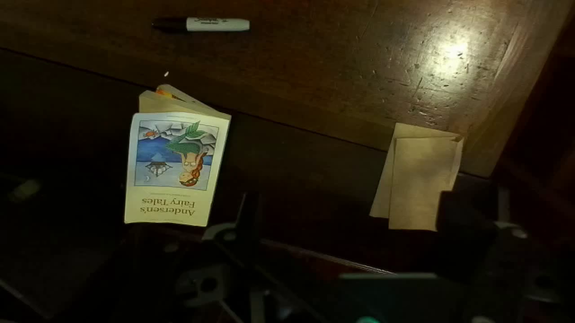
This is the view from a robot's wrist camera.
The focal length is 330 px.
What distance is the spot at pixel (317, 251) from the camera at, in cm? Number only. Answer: 61.0
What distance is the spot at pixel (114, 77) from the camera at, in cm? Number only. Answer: 50.7
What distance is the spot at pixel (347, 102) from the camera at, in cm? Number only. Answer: 49.9
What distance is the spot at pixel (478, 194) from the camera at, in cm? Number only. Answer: 54.0
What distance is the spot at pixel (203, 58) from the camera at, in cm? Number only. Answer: 48.9
